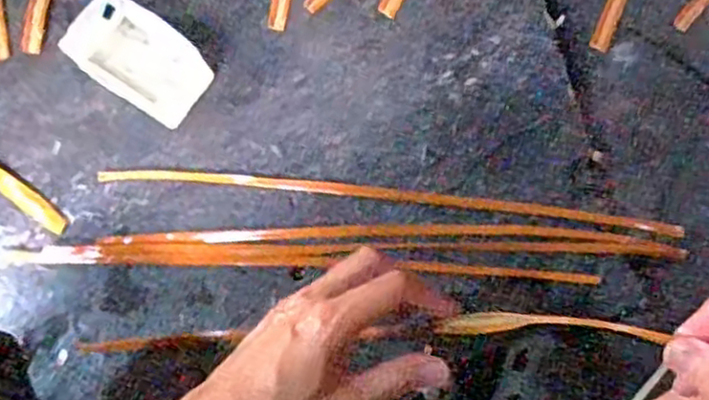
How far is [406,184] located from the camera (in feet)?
1.824

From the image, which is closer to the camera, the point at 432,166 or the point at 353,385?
the point at 353,385

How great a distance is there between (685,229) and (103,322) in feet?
1.553

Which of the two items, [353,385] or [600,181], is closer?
[353,385]

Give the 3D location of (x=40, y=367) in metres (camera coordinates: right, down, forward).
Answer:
(-0.244, 0.131, 0.554)

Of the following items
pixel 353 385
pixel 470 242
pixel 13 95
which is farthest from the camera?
pixel 13 95

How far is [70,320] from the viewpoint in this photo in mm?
562

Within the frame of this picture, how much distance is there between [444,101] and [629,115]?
15.9 centimetres

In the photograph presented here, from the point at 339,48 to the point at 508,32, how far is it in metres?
0.143

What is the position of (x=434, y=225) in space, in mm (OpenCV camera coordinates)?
(64, 20, 546)

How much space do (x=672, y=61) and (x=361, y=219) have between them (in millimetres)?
309

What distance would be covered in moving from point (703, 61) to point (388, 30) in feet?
0.914

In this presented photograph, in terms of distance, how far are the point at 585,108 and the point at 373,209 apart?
0.196 m

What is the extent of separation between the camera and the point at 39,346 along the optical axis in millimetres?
560

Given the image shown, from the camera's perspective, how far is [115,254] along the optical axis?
1.859ft

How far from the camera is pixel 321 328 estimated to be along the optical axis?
1.220 ft

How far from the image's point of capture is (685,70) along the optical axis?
59.2 cm

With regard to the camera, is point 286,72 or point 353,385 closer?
point 353,385

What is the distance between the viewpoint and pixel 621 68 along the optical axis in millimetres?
588

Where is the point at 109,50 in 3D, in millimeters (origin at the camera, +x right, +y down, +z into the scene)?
(-202, -124, 584)

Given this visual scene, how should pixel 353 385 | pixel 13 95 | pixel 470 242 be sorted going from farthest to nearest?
pixel 13 95, pixel 470 242, pixel 353 385

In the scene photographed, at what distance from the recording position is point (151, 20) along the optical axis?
0.592 metres

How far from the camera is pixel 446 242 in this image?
0.540 meters
